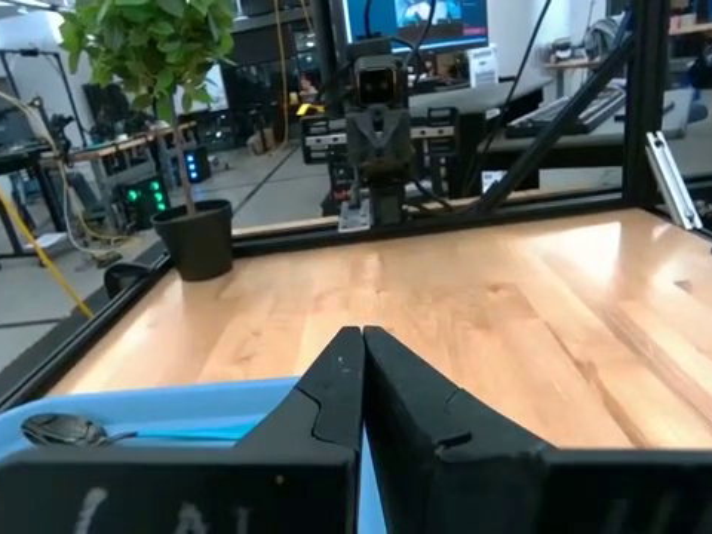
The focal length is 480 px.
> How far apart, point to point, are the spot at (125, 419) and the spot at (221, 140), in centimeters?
583.6 centimeters or so.
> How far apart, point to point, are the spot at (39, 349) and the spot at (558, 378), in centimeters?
282.5 centimeters or so.
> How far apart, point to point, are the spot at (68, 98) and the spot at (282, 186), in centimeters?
221.4 centimeters or so.
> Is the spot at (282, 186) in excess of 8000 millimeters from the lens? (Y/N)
N.
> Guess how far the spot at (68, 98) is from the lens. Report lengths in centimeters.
It's about 440.9 centimeters away.
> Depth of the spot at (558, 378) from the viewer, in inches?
About 15.0 inches from the camera.
